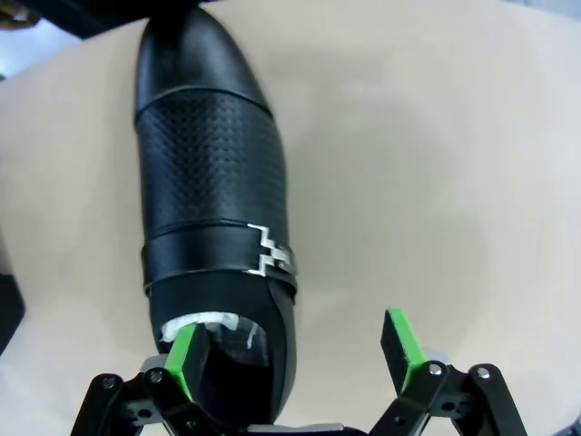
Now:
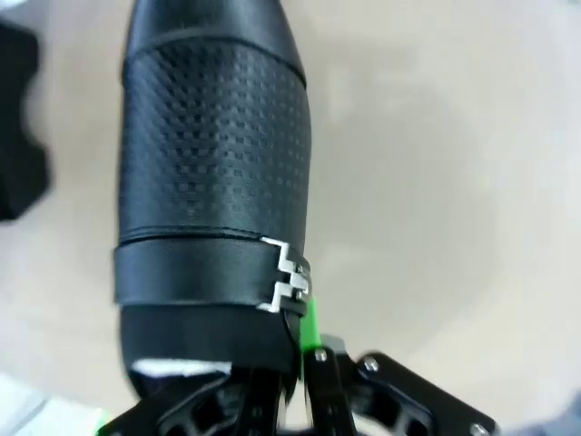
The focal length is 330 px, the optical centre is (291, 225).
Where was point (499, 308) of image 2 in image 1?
[501, 353]
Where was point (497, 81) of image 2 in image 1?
[470, 130]
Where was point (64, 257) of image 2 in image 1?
[55, 371]
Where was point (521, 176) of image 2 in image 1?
[508, 225]
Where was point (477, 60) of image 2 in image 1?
[446, 111]
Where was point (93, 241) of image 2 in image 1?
[78, 357]
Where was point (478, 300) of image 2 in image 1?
[478, 352]
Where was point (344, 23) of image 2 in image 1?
[285, 103]
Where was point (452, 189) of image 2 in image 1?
[434, 259]
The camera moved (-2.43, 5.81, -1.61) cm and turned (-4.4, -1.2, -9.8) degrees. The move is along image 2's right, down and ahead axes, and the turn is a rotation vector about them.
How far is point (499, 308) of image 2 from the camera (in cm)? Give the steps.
Match in image 1: (501, 353)
Lens distortion: too large to triangulate
Depth by eye ~ 29.7 cm
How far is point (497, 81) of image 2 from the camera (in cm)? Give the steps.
Match in image 1: (470, 130)
Lens distortion: too large to triangulate
Depth by eye ~ 21.7 cm
